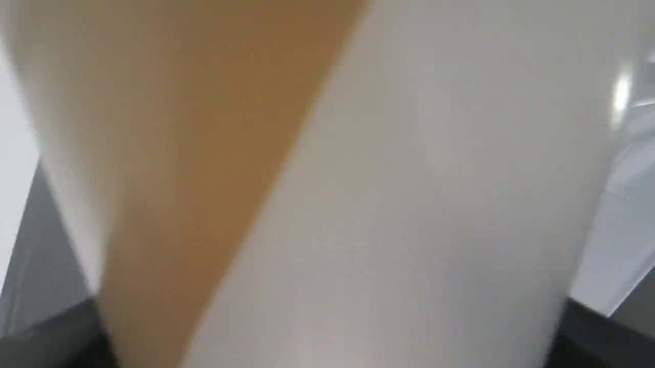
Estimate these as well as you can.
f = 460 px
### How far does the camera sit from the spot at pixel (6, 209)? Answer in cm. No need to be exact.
41 centimeters or so.

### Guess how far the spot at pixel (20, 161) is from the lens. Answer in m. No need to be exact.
About 0.40 meters.

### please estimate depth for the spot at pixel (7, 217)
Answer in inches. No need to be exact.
17 inches, roughly.

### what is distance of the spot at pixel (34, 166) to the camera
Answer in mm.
Somewhere near 420 millimeters.

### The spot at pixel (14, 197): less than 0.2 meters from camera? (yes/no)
No.

